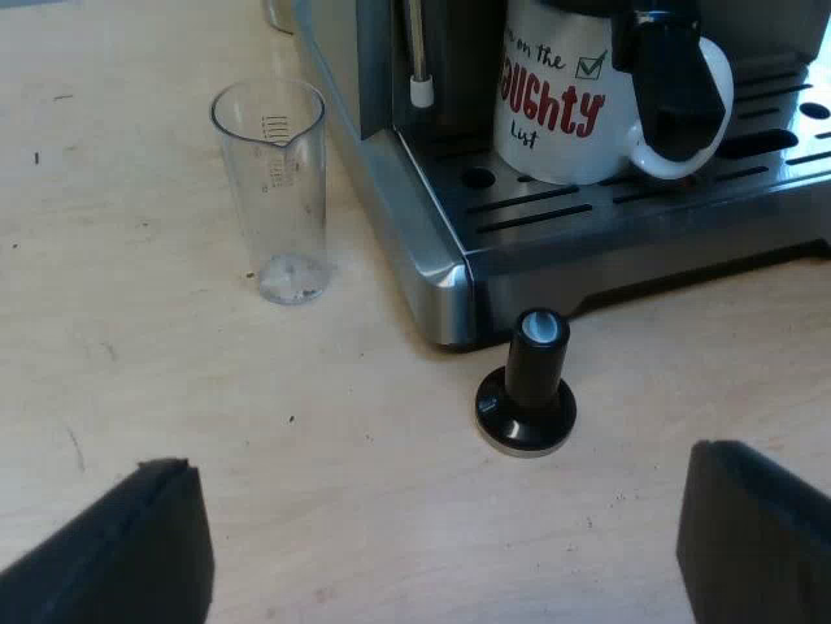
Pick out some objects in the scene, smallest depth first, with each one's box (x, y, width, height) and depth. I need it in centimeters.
black portafilter: [613, 0, 113, 161], 23.5 cm
black coffee tamper: [475, 309, 102, 149], 37.1 cm
white mug: [493, 0, 241, 185], 38.8 cm
silver espresso machine: [292, 0, 539, 348], 39.3 cm
clear measuring cup: [210, 77, 119, 227], 39.8 cm

